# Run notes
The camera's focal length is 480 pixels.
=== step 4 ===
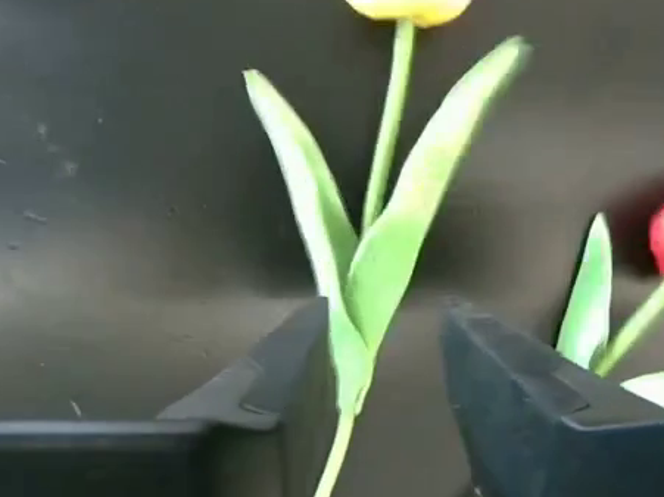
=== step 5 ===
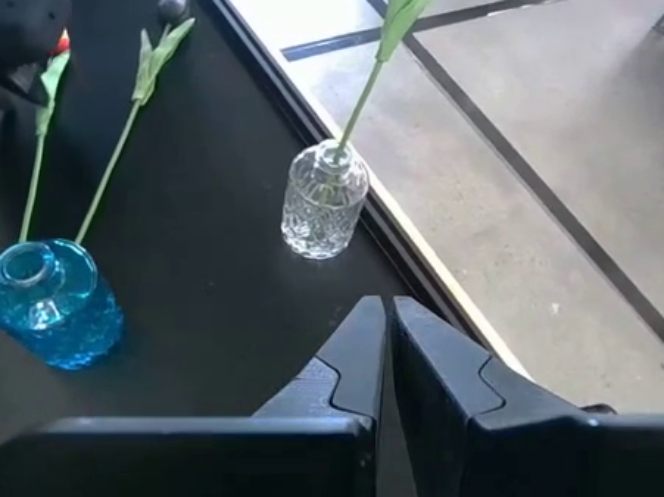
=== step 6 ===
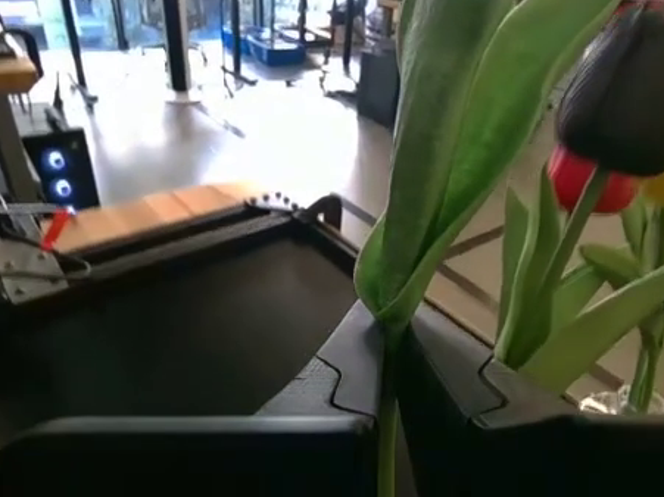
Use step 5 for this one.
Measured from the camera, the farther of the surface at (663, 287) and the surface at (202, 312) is the surface at (663, 287).
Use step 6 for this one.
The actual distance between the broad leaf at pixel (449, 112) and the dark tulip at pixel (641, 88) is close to 7 cm.
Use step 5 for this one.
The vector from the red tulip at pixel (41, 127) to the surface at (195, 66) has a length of 16 cm.
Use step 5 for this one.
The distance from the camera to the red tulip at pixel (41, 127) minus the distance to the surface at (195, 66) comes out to -8 cm.
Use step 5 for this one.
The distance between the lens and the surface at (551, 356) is 136 cm.
